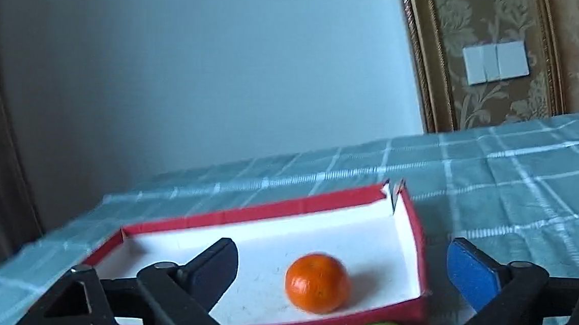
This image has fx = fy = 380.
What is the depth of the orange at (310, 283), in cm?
24.6
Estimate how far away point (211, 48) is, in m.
0.867
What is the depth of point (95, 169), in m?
0.903
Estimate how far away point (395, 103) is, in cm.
92.2
